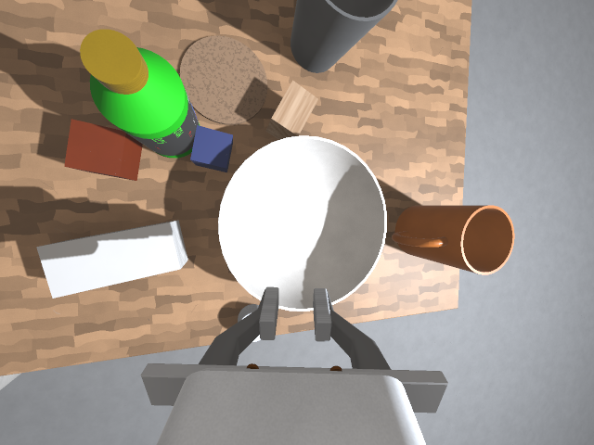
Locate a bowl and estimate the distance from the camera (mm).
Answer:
(303, 221), 314 mm

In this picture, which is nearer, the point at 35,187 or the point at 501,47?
the point at 35,187

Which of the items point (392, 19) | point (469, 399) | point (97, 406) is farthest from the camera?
point (469, 399)

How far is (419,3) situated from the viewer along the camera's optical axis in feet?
1.116

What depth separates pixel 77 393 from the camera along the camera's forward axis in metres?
0.949

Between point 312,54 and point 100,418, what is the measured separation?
1.471m

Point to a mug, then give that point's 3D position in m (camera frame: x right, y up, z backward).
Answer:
(450, 226), at (0.173, -0.005, -0.268)

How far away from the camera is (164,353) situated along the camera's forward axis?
1022 mm

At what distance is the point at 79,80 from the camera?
24.6 cm

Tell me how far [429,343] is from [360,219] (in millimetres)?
1470

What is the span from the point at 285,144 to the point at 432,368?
1.703 m

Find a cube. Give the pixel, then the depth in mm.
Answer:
(212, 148), 249 mm

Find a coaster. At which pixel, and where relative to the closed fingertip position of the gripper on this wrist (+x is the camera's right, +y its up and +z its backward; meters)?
(224, 80), offset (-0.084, 0.215, -0.118)

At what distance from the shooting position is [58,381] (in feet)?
3.051

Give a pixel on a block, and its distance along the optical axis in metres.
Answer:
(112, 258), 0.228 metres

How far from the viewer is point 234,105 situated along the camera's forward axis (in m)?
0.282

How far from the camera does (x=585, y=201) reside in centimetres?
165.6

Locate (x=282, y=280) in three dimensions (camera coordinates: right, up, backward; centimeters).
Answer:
(-1.7, -7.1, -29.0)

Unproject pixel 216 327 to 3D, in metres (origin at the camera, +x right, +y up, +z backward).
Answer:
(-0.101, -0.132, -0.299)

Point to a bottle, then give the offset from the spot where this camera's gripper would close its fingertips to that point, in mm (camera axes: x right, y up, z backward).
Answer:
(139,93), offset (-102, 134, 4)

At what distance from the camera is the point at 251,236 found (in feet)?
0.944

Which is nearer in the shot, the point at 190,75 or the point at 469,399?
the point at 190,75

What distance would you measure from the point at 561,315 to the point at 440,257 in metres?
2.266
